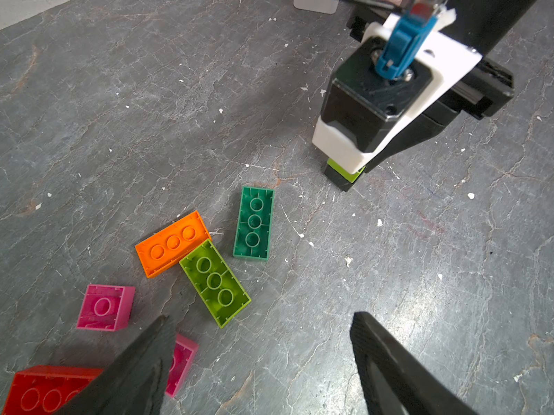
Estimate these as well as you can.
[request] If the red brick at pixel column 47, row 389 is to end up where the orange brick at pixel column 171, row 245 is now, must it go left or right in the camera view?
[reply] Right
[request] Would a small move of the gripper to the camera's left take it farther from the long lime brick at pixel column 214, row 281?
[reply] No
[request] Assuming x increases rightward, does the red brick at pixel column 47, row 389 have a smaller x-coordinate than the image's centre pixel?
[reply] Yes
[request] To shift a digital zoom from framing the pink square at pixel column 105, row 307 to framing the long lime brick at pixel column 214, row 281, which horizontal direction must the view pan in the image, right or left?
[reply] Right
[request] If the photo is rotated 90 degrees clockwise, which ends up farther right: the red brick at pixel column 47, row 389 or the long lime brick at pixel column 214, row 281?
[reply] The long lime brick
